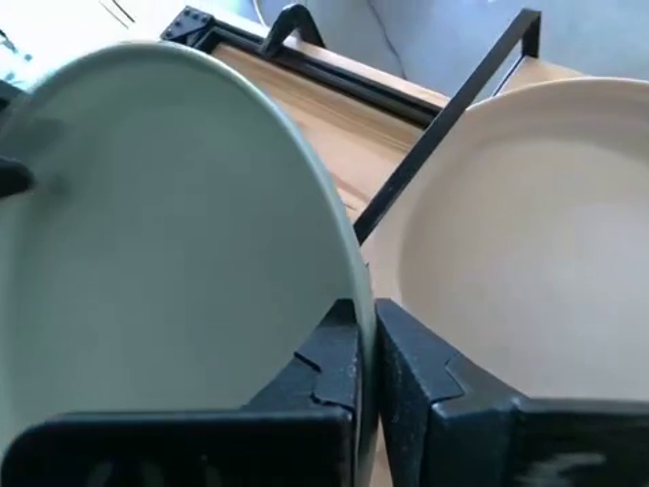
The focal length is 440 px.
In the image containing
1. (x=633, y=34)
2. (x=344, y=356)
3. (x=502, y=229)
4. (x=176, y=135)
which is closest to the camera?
(x=344, y=356)

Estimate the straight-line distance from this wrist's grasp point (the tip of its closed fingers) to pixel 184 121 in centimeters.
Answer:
8.3

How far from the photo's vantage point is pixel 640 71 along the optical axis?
4.258 feet

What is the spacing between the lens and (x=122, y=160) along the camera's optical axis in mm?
154

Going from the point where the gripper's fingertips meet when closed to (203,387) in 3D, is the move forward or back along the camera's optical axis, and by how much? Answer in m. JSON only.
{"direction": "forward", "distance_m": 0.034}

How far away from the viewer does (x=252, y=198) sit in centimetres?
12.8

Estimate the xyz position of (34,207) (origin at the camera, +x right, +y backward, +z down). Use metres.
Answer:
(-0.112, -0.169, -0.014)

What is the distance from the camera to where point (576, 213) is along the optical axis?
0.227 meters

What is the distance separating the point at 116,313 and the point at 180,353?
32 mm

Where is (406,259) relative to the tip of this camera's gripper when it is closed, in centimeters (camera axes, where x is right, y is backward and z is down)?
(3.5, -13.8, -1.0)

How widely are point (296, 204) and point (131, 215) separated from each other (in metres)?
0.073

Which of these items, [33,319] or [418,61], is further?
[418,61]

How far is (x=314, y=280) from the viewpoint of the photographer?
4.54 inches

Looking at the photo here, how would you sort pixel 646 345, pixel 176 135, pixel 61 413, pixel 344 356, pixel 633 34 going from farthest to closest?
pixel 633 34
pixel 646 345
pixel 61 413
pixel 176 135
pixel 344 356

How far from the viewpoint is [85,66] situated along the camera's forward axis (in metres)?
0.144

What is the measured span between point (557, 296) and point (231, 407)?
16.6 cm

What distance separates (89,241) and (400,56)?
1.627 metres

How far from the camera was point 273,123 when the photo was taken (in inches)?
4.51

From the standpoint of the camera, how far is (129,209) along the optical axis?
0.156 metres

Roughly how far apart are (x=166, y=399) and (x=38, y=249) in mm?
79

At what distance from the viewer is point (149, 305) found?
0.509ft

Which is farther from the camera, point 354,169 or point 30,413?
point 354,169

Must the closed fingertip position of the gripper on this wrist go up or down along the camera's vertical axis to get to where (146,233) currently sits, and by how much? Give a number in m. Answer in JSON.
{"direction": "up", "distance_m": 0.022}

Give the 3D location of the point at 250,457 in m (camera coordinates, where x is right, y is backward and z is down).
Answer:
(-0.006, -0.035, 0.017)

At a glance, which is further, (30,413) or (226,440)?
(30,413)

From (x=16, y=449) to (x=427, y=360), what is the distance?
0.056m

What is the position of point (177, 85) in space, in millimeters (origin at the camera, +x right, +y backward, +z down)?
(-45, -134, -48)
